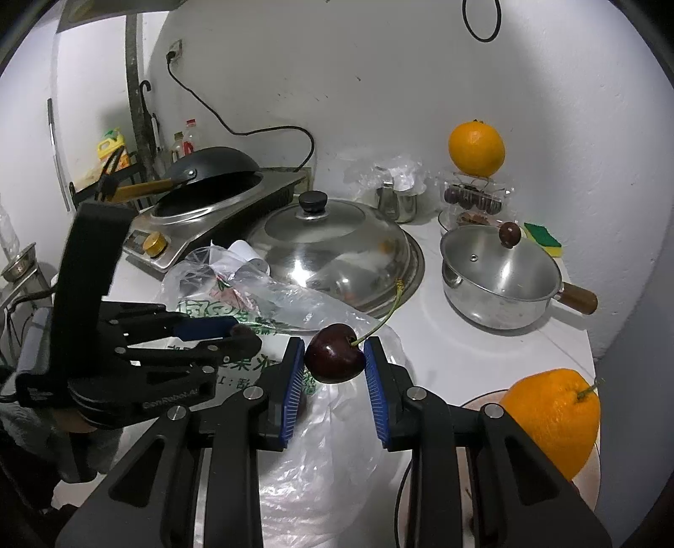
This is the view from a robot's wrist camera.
The camera is separated from the white counter @ x=485, y=354 by 23.6 cm.
The distance from the spot at x=321, y=266 to the white counter @ x=485, y=354 is 21.8 cm.
Relative to the camera, the spot at x=200, y=277 sits at a depth of 30.1 cm.
From the camera's viewpoint, the closer of the spot at x=232, y=353 and the spot at x=321, y=266 is the spot at x=232, y=353.
